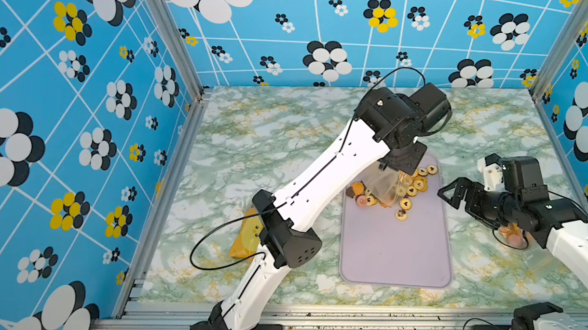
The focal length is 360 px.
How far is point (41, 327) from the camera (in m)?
0.648
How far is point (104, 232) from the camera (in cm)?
82.0
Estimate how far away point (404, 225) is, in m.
0.921
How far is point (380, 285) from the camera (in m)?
0.830
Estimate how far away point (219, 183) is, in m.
1.007
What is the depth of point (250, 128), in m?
1.121
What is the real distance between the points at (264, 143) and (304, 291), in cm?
45.3
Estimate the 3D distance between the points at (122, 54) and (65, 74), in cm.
19.4
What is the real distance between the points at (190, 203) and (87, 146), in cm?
30.4
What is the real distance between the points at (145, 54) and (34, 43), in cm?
35.3
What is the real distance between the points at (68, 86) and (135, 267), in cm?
48.9
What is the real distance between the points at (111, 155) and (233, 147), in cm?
32.9
